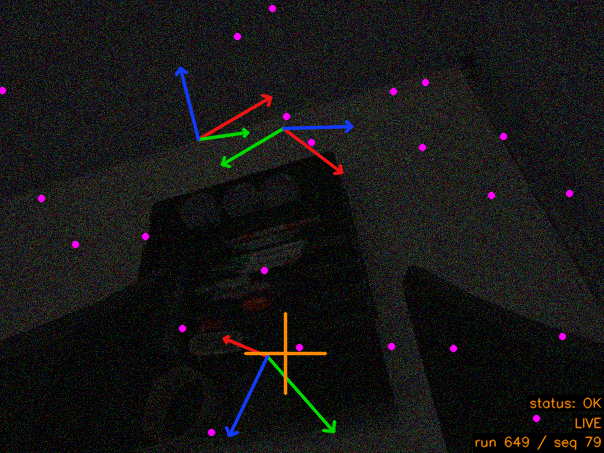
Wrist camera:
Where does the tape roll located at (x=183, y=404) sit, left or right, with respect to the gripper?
Left.
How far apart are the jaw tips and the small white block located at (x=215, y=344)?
About 388 millimetres.
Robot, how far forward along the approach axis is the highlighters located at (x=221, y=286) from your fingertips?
About 202 millimetres.
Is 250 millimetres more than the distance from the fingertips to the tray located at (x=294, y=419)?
No.
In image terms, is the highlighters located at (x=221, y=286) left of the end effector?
Yes.
